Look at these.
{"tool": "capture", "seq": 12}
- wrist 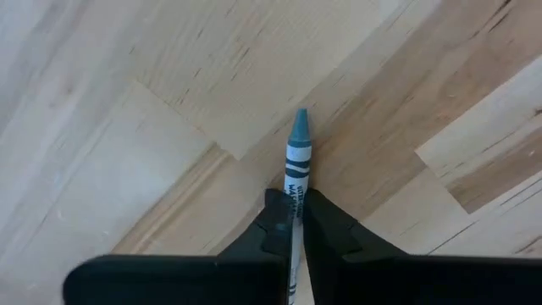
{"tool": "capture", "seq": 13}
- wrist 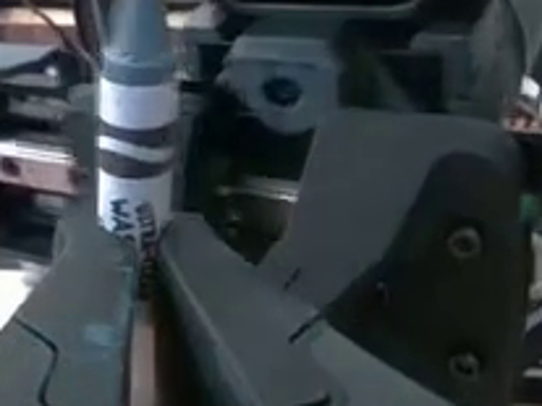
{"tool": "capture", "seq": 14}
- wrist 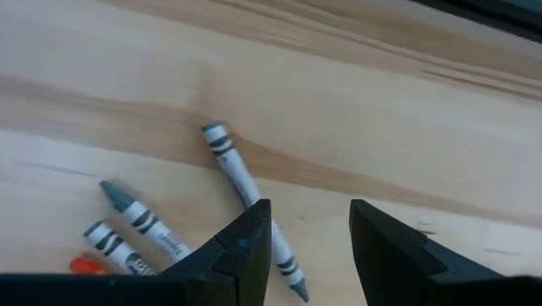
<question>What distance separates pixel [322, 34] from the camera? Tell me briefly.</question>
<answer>Estimated at 13.4 cm.</answer>
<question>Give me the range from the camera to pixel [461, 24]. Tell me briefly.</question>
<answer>Estimated at 14.2 cm.</answer>
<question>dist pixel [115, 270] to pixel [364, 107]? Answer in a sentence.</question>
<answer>It's about 12.8 cm.</answer>
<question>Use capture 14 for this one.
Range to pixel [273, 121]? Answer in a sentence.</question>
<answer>It's about 13.4 cm away.</answer>
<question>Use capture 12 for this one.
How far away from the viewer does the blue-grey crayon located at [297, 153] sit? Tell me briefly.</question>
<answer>Roughly 8.6 cm.</answer>
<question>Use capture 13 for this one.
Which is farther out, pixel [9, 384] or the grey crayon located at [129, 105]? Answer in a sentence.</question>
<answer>I think the grey crayon located at [129, 105].</answer>
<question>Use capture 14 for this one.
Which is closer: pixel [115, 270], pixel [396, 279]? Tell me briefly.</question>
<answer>Looks like pixel [396, 279].</answer>
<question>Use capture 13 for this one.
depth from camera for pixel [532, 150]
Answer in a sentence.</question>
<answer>Its depth is about 15.9 cm.</answer>
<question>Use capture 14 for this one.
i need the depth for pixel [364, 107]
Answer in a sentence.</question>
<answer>The camera is 13.9 cm from pixel [364, 107].</answer>
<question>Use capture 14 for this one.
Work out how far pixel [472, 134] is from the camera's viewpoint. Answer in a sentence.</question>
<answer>It's 14.7 cm away.</answer>
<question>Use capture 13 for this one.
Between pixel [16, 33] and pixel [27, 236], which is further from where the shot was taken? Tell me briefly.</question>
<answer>Looks like pixel [16, 33].</answer>
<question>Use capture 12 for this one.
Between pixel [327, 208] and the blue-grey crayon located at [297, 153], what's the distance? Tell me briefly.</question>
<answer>Roughly 1.9 cm in a straight line.</answer>
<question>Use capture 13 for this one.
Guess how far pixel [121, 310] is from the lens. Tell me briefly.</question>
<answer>Depth: 7.6 cm.</answer>
